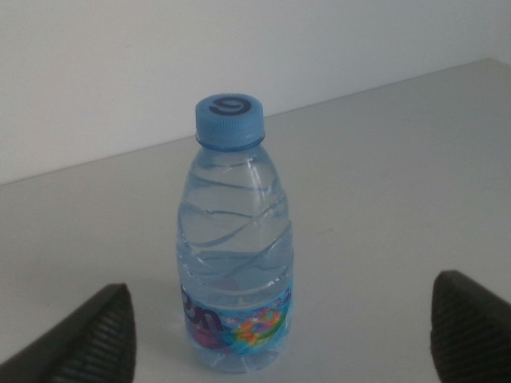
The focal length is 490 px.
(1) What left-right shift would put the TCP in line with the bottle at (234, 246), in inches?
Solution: 0.8 inches to the left
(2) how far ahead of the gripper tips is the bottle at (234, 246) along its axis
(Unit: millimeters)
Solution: 118 millimeters
